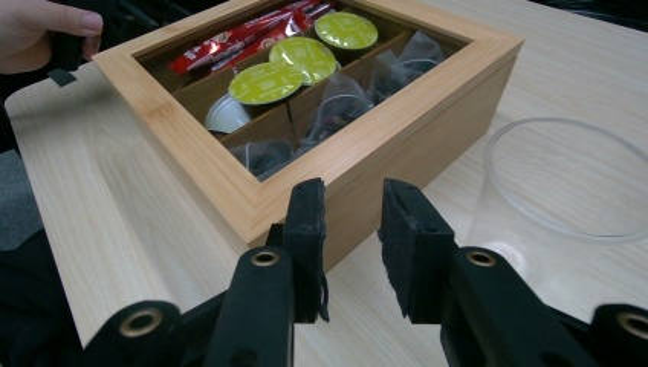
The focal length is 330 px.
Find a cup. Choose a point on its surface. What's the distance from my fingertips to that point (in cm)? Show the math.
Where the fingertips would meet: at (349, 202), depth ≈ 11.2 cm
Cup: at (563, 202), depth ≈ 17.9 cm
Forward = object depth - fingertip depth = 17.9 - 11.2 = 6.7 cm
Right of the fingertips ≈ 12.1 cm
Down from the fingertips ≈ 0.4 cm
Straight-line distance = √(forward² + right² + down²) = √(6.7² + 12.1² + 0.4²) = 13.8 cm
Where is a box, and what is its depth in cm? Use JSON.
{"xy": [401, 142], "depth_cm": 18.9}
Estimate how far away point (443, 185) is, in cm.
26.2
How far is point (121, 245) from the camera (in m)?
0.249
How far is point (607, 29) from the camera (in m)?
0.387
